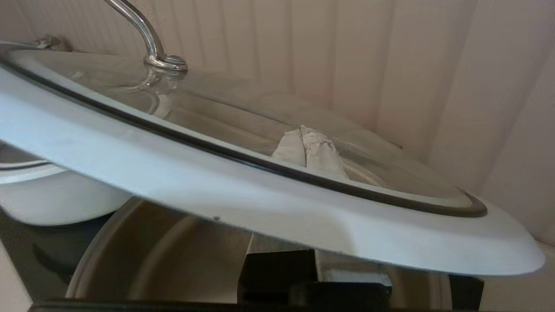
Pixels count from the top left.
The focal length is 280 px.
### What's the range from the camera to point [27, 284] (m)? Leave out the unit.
0.358

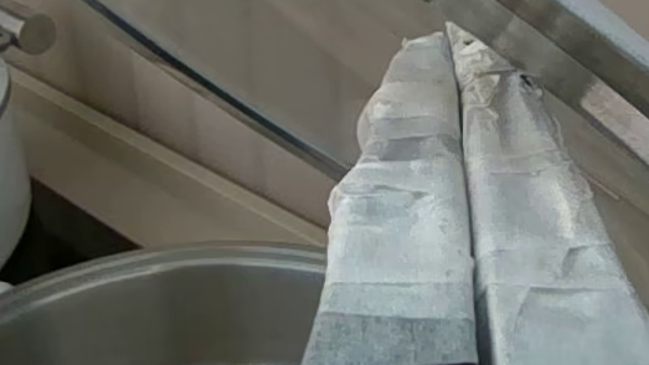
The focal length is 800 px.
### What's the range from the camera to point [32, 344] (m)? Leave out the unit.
0.408

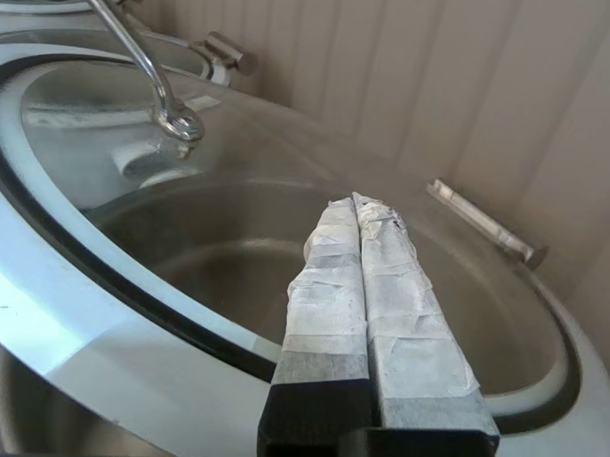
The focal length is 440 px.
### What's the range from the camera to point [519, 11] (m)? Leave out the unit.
0.342

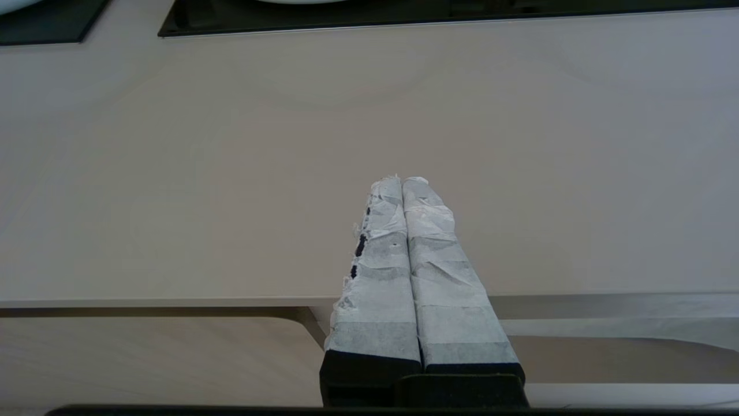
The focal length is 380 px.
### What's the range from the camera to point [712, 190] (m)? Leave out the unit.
0.255

